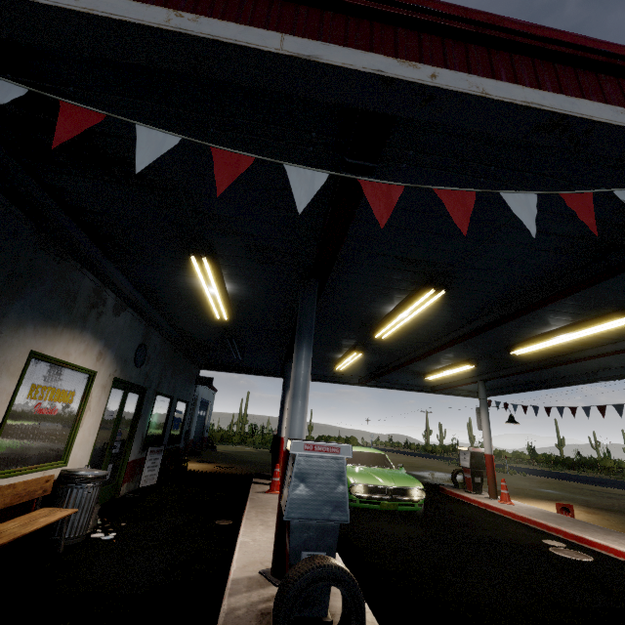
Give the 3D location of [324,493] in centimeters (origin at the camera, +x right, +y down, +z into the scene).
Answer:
(12, 178, 307)

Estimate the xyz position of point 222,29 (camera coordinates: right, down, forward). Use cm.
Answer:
(-56, -175, 194)

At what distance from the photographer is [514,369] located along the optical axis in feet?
33.1

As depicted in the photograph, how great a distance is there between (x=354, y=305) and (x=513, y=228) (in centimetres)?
319

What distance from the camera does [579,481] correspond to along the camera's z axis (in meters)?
18.8

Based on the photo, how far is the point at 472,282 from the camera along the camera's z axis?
510 cm

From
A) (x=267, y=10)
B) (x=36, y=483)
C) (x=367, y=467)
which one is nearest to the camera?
(x=267, y=10)

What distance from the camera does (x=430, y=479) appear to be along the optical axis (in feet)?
52.2

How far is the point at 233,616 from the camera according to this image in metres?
2.85

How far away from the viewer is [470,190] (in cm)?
220

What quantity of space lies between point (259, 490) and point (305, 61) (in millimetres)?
9300

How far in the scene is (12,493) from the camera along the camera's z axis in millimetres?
3936

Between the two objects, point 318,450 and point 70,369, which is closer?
point 318,450

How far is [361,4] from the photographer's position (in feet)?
7.04

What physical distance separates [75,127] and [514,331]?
8.09 meters

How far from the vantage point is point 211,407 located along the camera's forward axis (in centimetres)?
2325

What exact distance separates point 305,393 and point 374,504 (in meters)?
4.47

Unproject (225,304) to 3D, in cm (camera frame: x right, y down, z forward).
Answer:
(-185, -18, 661)

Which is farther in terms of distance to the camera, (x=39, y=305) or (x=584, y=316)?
(x=584, y=316)

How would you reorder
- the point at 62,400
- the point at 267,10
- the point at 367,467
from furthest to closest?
the point at 367,467
the point at 62,400
the point at 267,10

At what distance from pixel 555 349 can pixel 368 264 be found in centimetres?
650

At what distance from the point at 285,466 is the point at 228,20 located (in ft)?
14.3

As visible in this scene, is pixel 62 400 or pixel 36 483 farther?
pixel 62 400
